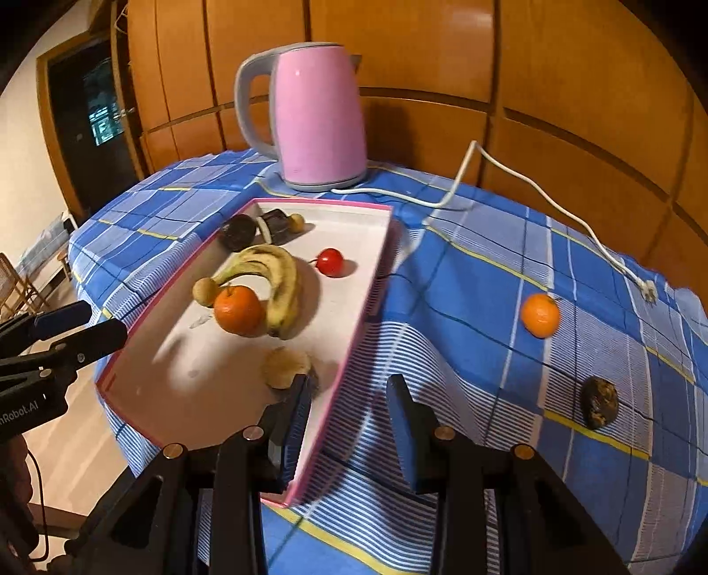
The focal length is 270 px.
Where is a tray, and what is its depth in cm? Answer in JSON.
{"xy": [185, 382], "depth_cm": 18.2}
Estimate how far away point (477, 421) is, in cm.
16.1
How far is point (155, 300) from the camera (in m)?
0.21
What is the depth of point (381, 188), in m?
0.39
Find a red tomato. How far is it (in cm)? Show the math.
Pixel: (330, 260)
Edges: (316, 258), (343, 266)
Size in pixels = sqrt((343 - 316)^2 + (266 - 258)^2) = 28 px
True size ≈ 2.5 cm
Distance from the camera = focal length * true size / size in pixels = 270 * 2.5 / 28 = 24.1 cm
